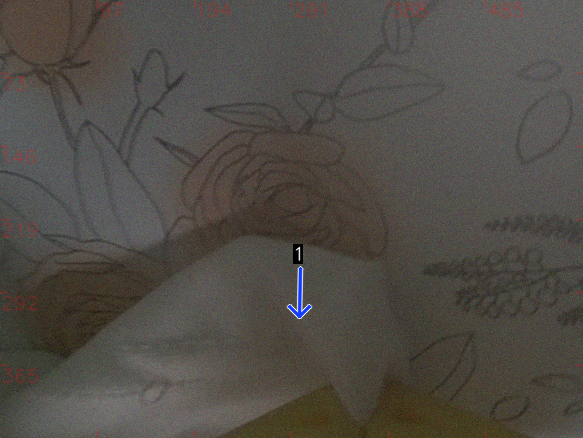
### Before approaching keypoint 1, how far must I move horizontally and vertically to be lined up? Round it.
left: 1 cm, up: 2 cm

